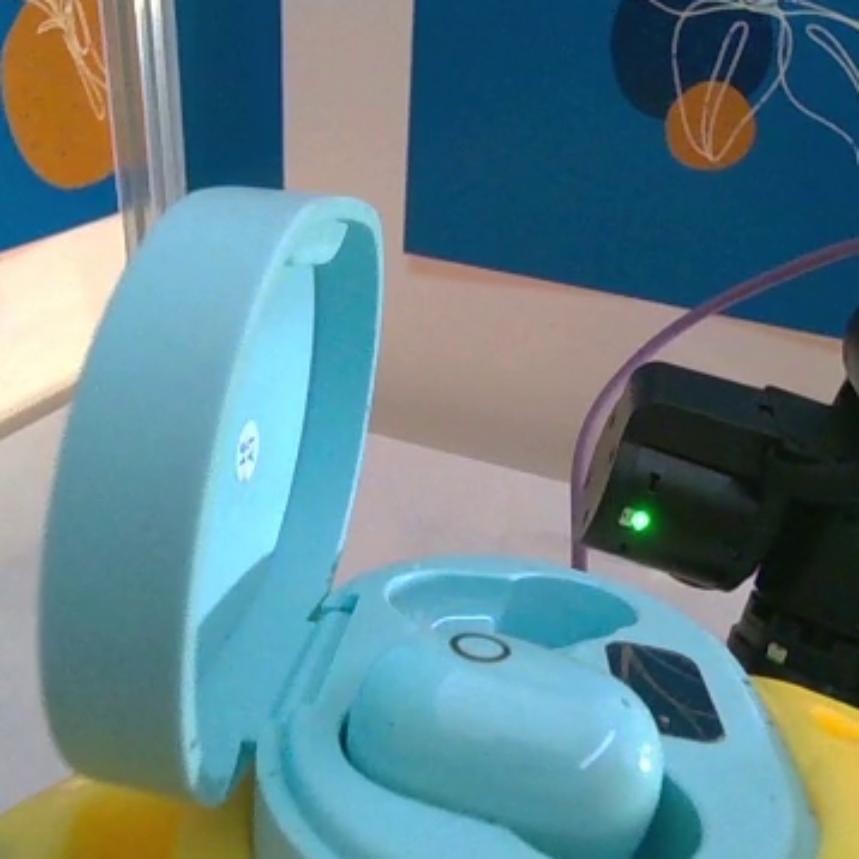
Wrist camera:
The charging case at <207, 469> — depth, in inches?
about 1.8 inches
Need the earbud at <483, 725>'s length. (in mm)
about 21 millimeters
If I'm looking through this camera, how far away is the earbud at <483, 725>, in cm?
about 6.0 centimeters
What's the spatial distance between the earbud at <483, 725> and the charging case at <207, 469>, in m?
about 0.026 meters
